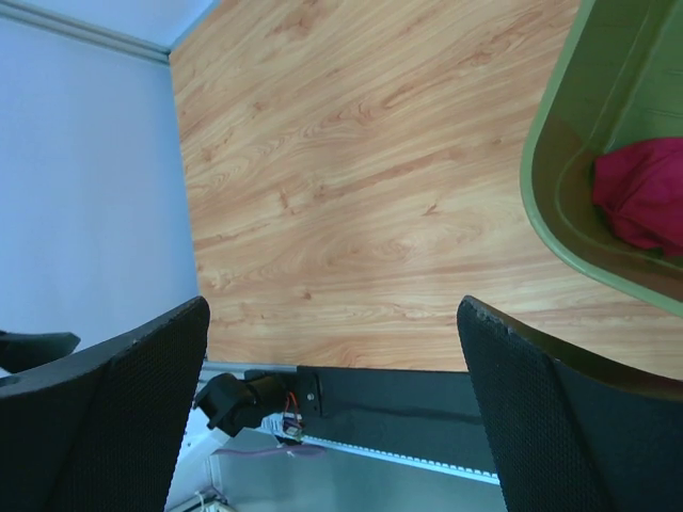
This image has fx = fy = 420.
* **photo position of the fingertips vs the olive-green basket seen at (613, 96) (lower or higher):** lower
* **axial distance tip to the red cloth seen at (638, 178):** 0.190 meters
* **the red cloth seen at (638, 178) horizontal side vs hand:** right
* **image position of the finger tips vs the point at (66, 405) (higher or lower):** higher
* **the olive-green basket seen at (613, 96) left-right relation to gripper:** right
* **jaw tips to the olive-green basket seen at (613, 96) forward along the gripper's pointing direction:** 0.233 meters
